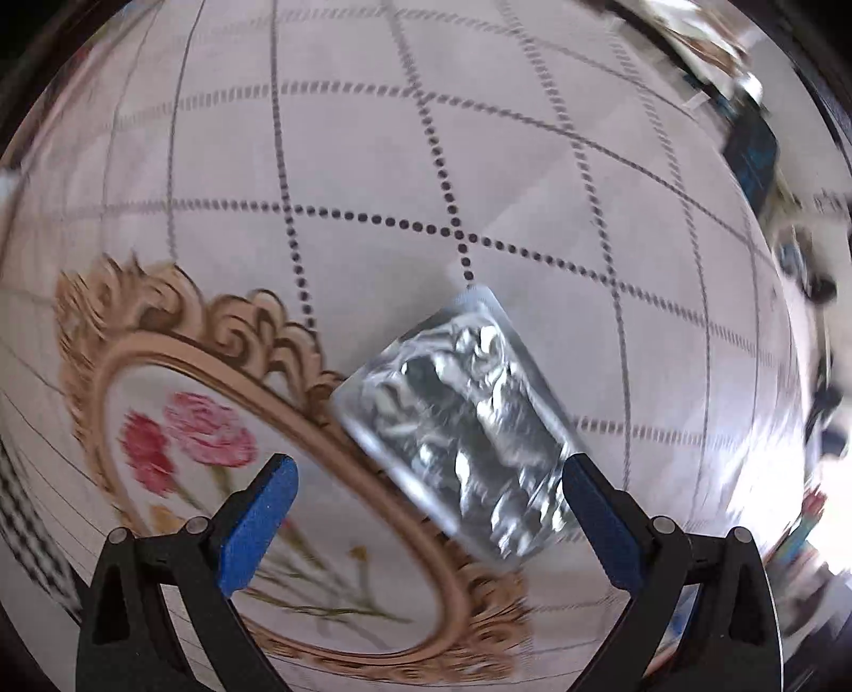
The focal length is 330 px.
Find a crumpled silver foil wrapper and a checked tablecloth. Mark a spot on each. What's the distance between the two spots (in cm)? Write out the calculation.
Crumpled silver foil wrapper: pixel (458, 426), depth ≈ 11.7 cm
Checked tablecloth: pixel (346, 160), depth ≈ 10.2 cm
Difference in the image plane ≈ 10.6 cm
Depth difference = 11.7 − 10.2 = 1.5 cm
Distance = √(difference in the image plane² + depth difference²) = √(10.6² + 1.5²) = 10.7 cm
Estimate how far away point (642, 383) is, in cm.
12.0
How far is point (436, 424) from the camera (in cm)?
11.6
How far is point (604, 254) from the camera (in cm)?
11.1
